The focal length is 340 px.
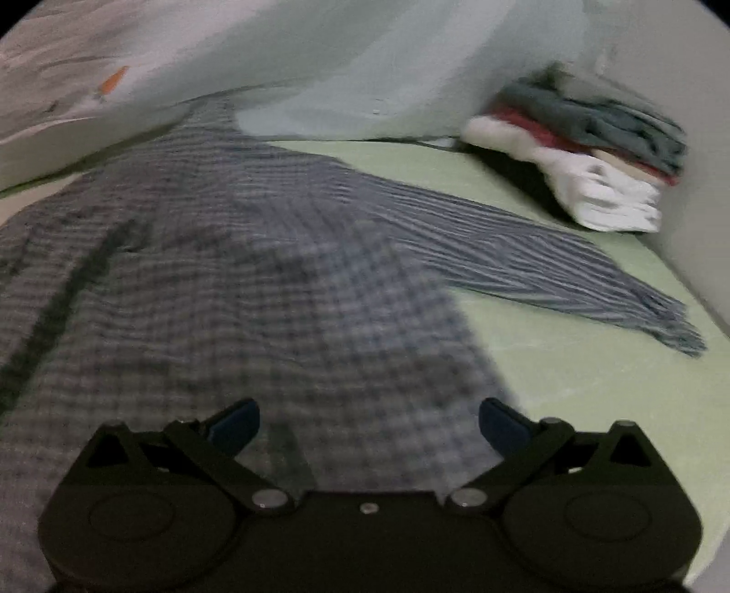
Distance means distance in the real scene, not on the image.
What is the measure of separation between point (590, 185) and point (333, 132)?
39.2cm

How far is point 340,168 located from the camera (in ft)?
1.151

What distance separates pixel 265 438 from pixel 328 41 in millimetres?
517

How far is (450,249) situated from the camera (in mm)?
293

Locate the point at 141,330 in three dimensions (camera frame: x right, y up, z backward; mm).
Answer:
(-150, -11, -188)

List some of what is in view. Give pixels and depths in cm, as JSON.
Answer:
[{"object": "green checked bed sheet", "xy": [593, 374], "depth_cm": 21.4}, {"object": "blue-and-white checked shirt", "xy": [283, 274], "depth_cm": 24.1}]

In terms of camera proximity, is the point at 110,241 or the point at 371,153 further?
the point at 371,153

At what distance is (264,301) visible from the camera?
0.220m

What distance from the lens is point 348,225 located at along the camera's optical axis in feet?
0.881

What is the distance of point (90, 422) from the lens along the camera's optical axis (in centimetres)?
13.5

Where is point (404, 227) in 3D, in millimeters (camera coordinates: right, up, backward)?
(31, 78, -301)

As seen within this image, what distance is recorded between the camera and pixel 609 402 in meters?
0.197

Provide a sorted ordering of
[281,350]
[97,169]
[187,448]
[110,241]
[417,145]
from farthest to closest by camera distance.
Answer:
[417,145] → [97,169] → [110,241] → [281,350] → [187,448]

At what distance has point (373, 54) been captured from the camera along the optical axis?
16.41 inches

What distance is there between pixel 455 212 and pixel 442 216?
0.025m

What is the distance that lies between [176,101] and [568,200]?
55.5 centimetres

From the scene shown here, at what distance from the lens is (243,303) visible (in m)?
0.214

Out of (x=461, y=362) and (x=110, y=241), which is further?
(x=110, y=241)
